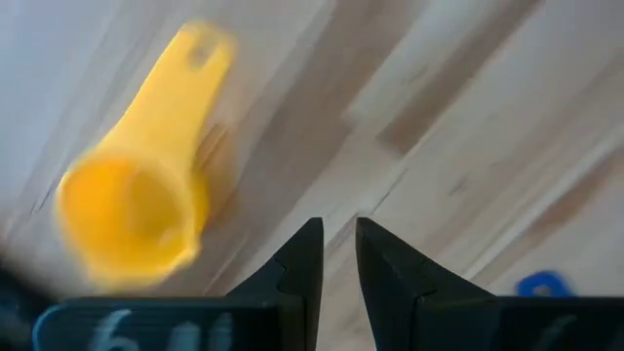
gap fingertips the yellow cup at x=133, y=196 (centimeters):
13
